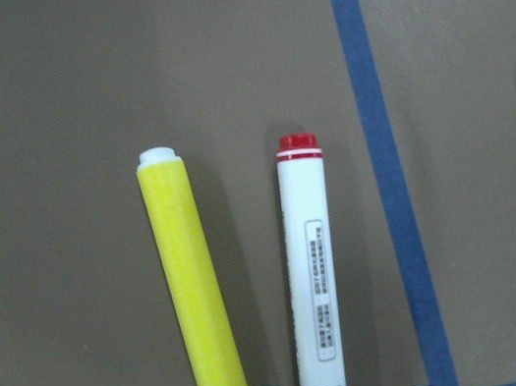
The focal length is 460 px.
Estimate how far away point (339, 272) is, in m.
0.160
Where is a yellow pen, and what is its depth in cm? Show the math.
Location: (161, 173)
Edges: (168, 283), (214, 270)
Apparent size = sqrt((214 - 168)**2 + (283 - 270)**2) = 48 px
Real size ~ 1.5 cm
Distance = focal length * real size / apparent size = 460 * 1.5 / 48 = 14.4 cm
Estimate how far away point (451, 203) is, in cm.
16.2
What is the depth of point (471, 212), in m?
0.161
